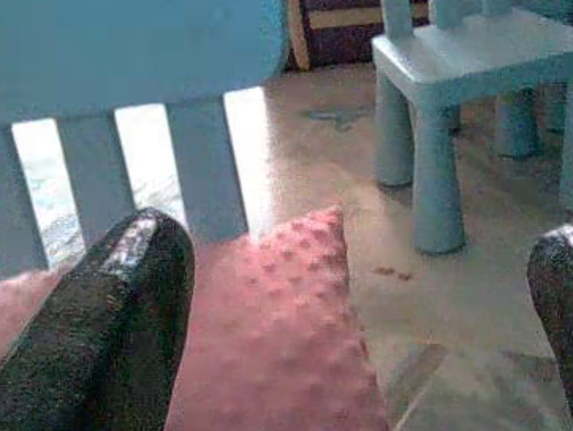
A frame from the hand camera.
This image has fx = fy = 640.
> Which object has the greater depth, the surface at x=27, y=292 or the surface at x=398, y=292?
The surface at x=398, y=292
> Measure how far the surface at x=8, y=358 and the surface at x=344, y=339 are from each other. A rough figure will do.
31 centimeters
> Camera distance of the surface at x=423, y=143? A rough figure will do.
99 centimeters
